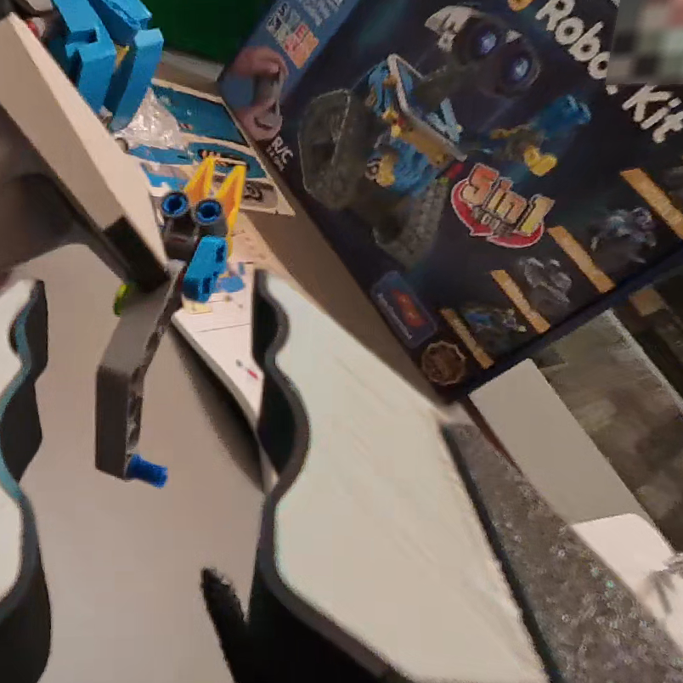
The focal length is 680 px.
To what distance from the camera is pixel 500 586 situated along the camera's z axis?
7.8 centimetres

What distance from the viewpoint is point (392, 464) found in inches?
3.59

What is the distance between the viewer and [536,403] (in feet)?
2.091

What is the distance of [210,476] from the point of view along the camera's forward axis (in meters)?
0.309

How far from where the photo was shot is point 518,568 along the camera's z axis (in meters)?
0.080

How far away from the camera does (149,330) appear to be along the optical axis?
0.434ft

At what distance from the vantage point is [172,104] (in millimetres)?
502
